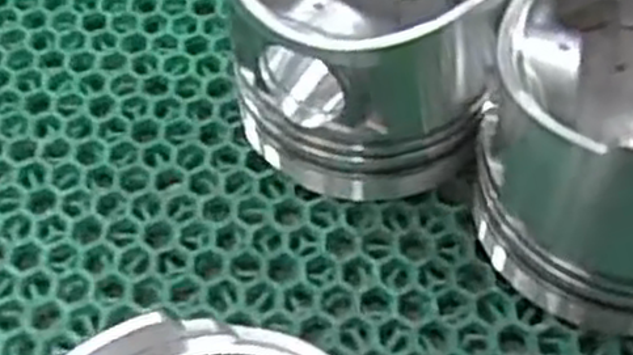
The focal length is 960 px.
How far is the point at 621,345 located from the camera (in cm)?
29.1

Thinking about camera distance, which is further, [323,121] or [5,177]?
[5,177]

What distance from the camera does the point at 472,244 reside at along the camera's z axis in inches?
12.20

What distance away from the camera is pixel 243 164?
33.0 centimetres

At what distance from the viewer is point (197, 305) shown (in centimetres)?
30.0

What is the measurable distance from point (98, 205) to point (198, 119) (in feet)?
0.154

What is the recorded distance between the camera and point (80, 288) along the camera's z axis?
30.6 cm

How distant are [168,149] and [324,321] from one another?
0.280 feet

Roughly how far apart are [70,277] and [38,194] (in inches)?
1.37

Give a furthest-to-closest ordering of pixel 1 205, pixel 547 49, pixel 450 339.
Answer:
1. pixel 1 205
2. pixel 450 339
3. pixel 547 49

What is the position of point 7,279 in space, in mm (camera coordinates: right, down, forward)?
(-98, 32, 308)

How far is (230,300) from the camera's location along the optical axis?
0.988 feet

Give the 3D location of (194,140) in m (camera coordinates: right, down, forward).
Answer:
(-0.043, -0.013, 0.337)

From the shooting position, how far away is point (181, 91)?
1.151 ft

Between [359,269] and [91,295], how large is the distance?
8.5 centimetres

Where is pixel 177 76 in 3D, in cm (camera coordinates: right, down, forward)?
(-5.1, -3.7, 35.5)

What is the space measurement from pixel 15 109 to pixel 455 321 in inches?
6.84

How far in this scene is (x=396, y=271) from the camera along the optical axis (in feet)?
1.006

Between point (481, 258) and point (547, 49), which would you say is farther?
point (481, 258)

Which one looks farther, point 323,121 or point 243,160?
point 243,160

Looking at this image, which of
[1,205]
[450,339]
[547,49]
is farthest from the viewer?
[1,205]

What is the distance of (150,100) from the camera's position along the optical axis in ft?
1.144

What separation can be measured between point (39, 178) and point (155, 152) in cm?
4.0
